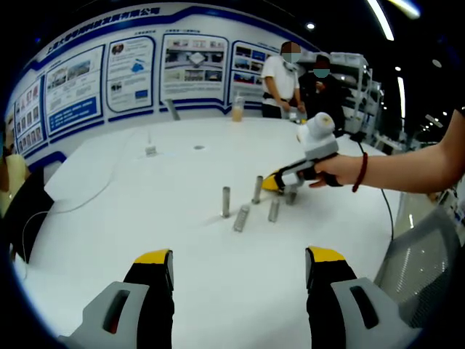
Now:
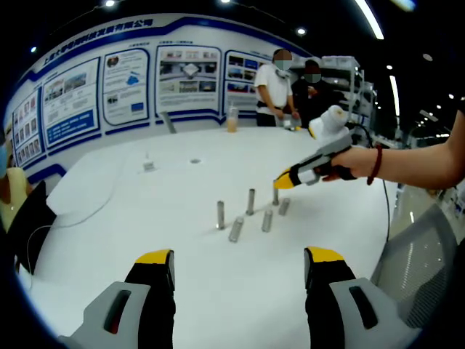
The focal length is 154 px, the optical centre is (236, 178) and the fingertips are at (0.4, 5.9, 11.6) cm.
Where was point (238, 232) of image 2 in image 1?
[243, 221]
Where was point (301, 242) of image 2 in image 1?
[307, 235]
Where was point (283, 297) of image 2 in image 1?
[284, 290]
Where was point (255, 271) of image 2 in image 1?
[260, 264]
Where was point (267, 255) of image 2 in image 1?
[272, 247]
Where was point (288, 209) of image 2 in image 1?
[295, 199]
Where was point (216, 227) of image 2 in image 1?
[221, 215]
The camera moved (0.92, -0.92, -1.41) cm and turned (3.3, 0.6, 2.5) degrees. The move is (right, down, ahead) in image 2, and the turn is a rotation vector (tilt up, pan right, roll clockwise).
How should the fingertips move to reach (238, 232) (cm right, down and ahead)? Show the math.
In image 1: (243, 221)
Lens distortion: small
Corrected for the turn = (243, 221) rotated by (-3.3, -0.6, -2.5) degrees = (244, 230)
Shift in x = 244 - 238 = 6 px, too small to triangulate
Depth ≈ 26.6 cm
Right of the camera ≈ 0.4 cm
Down from the camera ≈ 9.8 cm
From the fingertips = (right, down, depth) - fingertips = (0.4, 9.8, 26.6) - (0.4, 5.9, 11.6) = (0.0, 3.9, 15.0) cm
If I closed now, would that point be between the fingertips? no
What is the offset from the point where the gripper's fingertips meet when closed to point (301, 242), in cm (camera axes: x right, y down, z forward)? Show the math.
In image 1: (307, 235)
Lens distortion: too large to triangulate
Depth ≈ 24.5 cm
Right of the camera ≈ 11.8 cm
Down from the camera ≈ 11.7 cm
From the fingertips = (right, down, depth) - fingertips = (11.8, 11.7, 24.5) - (0.4, 5.9, 11.6) = (11.4, 5.8, 12.9) cm
If I closed now, would that point be between the fingertips? no
